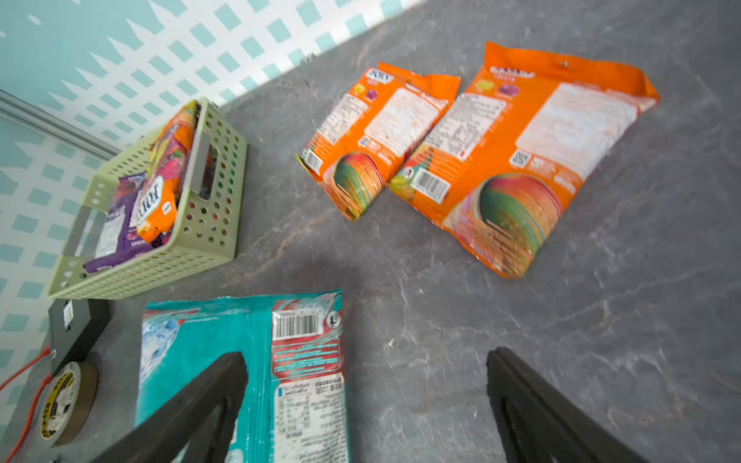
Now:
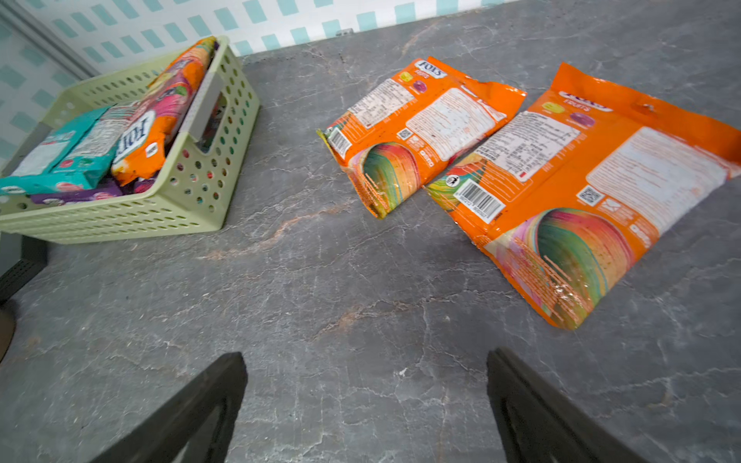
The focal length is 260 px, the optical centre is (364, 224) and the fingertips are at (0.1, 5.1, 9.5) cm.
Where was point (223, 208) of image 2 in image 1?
[232, 240]
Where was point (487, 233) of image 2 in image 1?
[441, 212]
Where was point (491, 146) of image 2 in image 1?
[435, 134]
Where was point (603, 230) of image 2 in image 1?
[532, 187]
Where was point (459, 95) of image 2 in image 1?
[404, 94]
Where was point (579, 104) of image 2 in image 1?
[506, 76]
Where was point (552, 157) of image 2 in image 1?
[486, 132]
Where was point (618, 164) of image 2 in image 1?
[541, 124]
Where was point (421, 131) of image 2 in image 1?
[377, 135]
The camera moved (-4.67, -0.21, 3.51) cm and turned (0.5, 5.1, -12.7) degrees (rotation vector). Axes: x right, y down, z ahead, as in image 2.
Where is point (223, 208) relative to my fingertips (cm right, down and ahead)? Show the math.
In image 1: (232, 240)
Lens distortion: small
Without the rotation = (232, 240) rotated by (-0.5, -5.1, 12.7) degrees = (201, 210)
Shift in x = 201 - 223 = -22 px
Pixels from centre = 201 - 364 = -163 px
Depth = (focal length * move right - pixels from centre * move ahead) / shift = (260 * (-4.67) - (-163) * 3.51) / (-22) = (-1214.2 - (-572.13)) / (-22) = -642.07 / (-22) = 29.2 cm
Right of the camera = (x - centre x) * depth / focal length = (223 - 364) * 29.2 / 260 = -15.8 cm
Down from the camera = (y - centre y) * depth / focal length = (208 - 224) * 29.2 / 260 = -1.8 cm
Offset = (right, down, depth) - fingertips = (-15.8, -1.8, 29.2) - (0.1, 5.1, 9.5) = (-15.9, -6.9, 19.7) cm
If I closed now, would that point be between the fingertips? no
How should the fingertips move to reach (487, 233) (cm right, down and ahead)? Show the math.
In image 1: (441, 212)
Lens distortion: small
Without the rotation = (441, 212) rotated by (-0.5, -5.1, 12.7) degrees = (417, 229)
Shift in x = 417 - 487 = -70 px
Pixels from centre = 417 - 364 = 53 px
Depth = (focal length * move right - pixels from centre * move ahead) / shift = (260 * (-4.67) - 53 * 3.51) / (-70) = (-1214.2 - 186.03) / (-70) = -1400.23 / (-70) = 20.0 cm
Right of the camera = (x - centre x) * depth / focal length = (487 - 364) * 20.0 / 260 = 9.5 cm
Down from the camera = (y - centre y) * depth / focal length = (233 - 224) * 20.0 / 260 = 0.7 cm
Offset = (right, down, depth) - fingertips = (9.5, 0.7, 20.0) - (0.1, 5.1, 9.5) = (9.4, -4.4, 10.5) cm
If I closed now, would that point be between the fingertips? no
